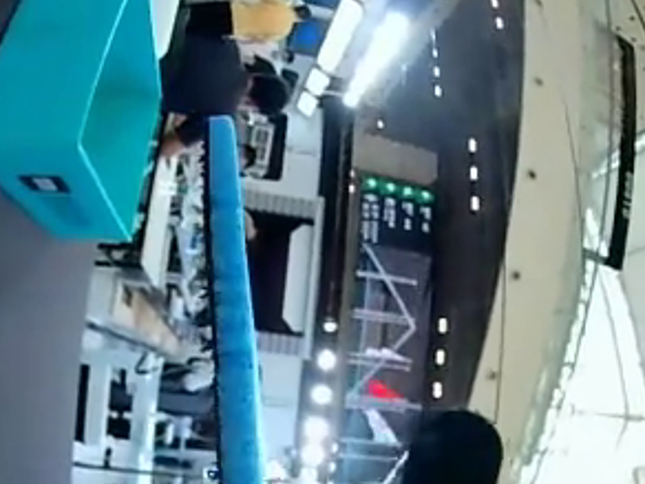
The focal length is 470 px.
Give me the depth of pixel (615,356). approx. 482 cm
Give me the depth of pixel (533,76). approx. 611 cm
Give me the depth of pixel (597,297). approx. 522 cm
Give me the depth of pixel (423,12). approx. 701 cm
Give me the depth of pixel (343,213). approx. 729 cm
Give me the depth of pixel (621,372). approx. 469 cm
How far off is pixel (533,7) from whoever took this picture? approx. 631 cm
